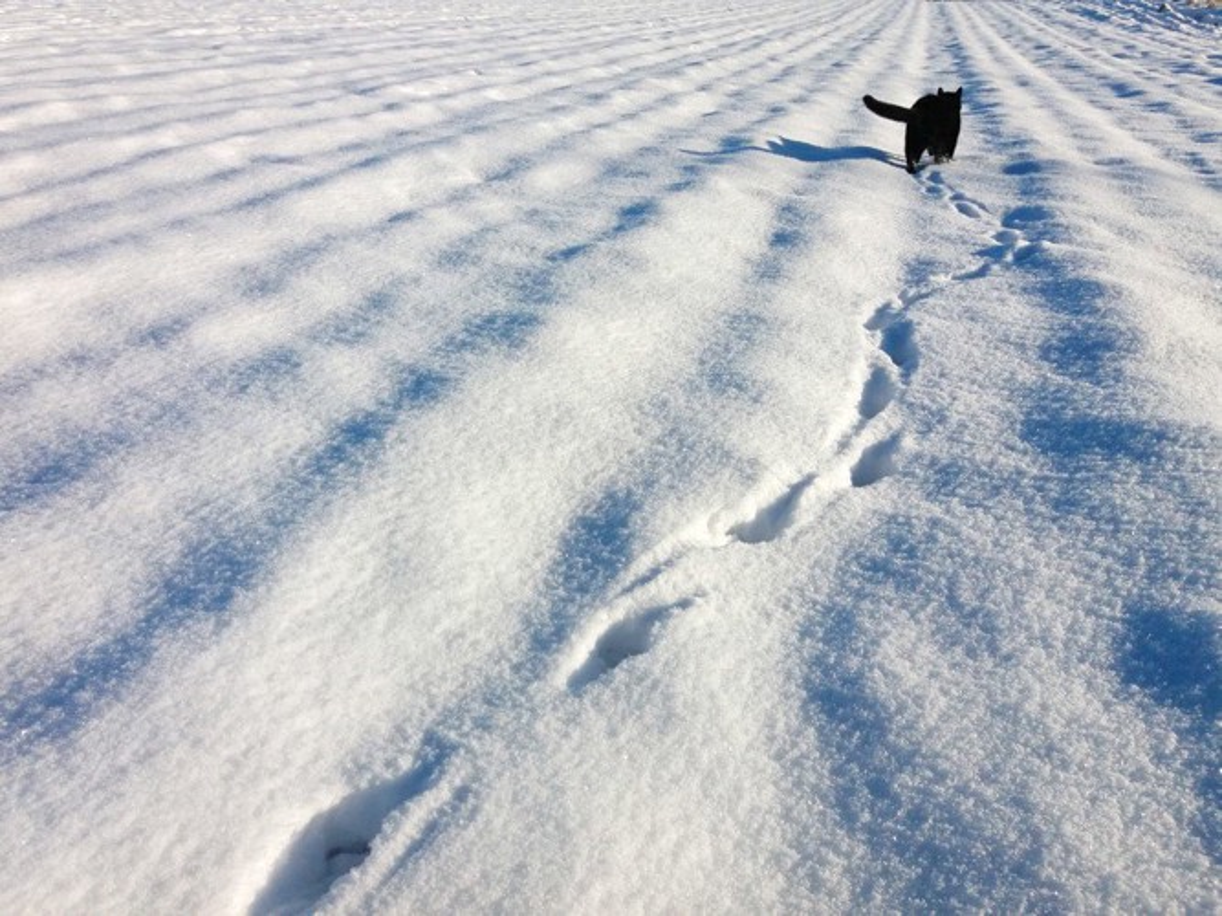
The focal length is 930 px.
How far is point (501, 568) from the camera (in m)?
1.580
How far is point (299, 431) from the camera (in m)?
1.826
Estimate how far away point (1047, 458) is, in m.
1.760
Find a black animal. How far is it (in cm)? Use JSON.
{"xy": [926, 123], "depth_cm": 325.1}
